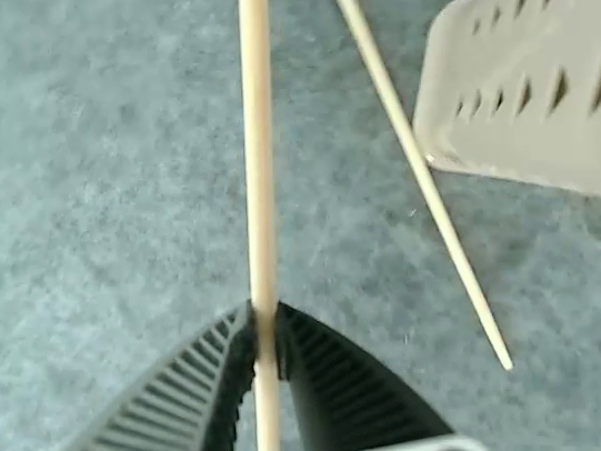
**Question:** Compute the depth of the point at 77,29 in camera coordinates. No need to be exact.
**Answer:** 21 centimeters.

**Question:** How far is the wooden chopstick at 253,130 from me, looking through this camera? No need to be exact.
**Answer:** 11 centimeters.

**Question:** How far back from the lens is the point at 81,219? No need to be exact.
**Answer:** 23 centimeters.

